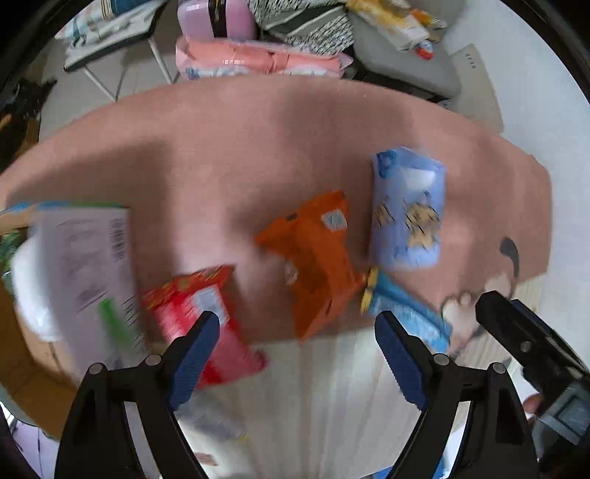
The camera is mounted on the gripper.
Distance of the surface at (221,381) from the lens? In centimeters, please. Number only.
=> 16.6
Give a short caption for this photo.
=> Gripper above colourful packs on a table
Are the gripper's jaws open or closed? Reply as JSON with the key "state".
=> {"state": "open"}
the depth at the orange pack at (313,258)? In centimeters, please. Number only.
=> 14.6
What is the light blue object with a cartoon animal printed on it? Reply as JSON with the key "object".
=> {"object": "soft plastic pack"}
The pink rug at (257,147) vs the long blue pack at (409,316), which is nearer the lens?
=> pink rug
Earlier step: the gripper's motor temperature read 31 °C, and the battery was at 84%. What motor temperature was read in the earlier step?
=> The motor temperature was 31 °C.
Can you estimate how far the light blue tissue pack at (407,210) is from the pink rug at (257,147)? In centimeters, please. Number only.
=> 12.4
